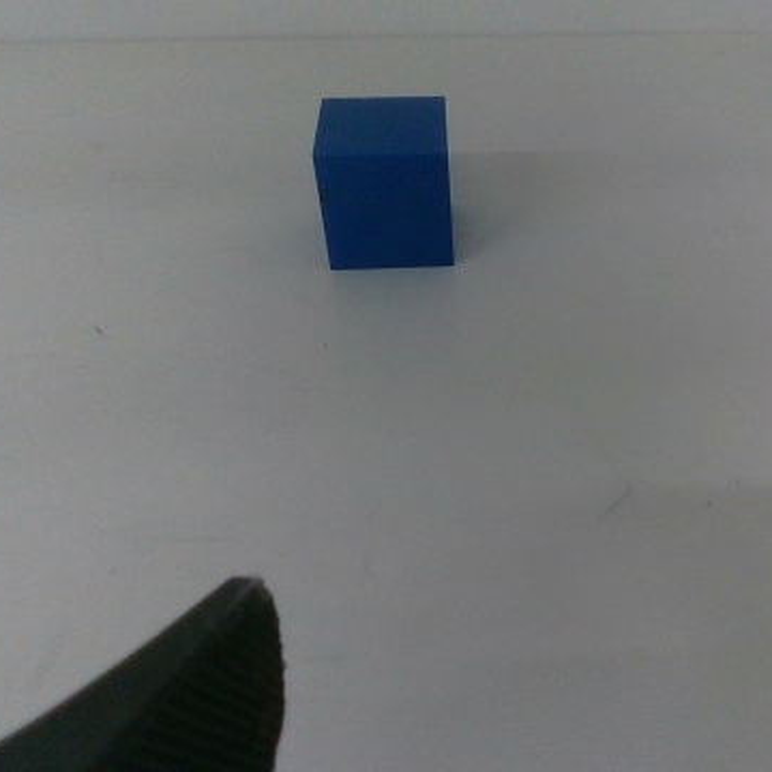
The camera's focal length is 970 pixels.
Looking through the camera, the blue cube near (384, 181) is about 369 millimeters away.
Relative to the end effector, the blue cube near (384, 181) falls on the left.
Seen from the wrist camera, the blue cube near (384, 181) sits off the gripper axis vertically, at 19 millimeters up.
